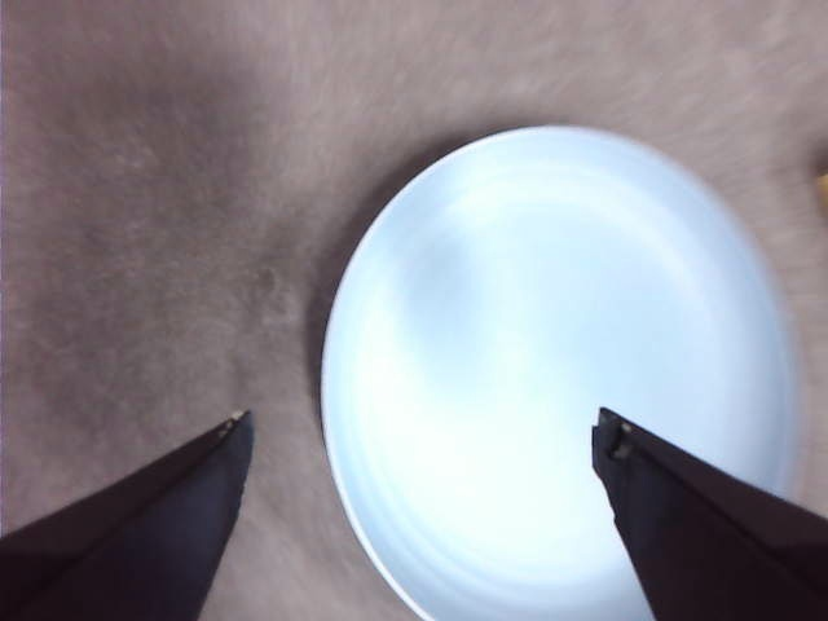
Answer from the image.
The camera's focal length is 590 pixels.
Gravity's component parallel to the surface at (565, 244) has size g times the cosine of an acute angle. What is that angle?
~86 degrees
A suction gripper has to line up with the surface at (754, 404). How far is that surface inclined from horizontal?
~34 degrees
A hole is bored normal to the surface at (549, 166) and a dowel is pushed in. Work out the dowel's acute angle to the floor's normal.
~41 degrees
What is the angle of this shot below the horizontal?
~72 degrees
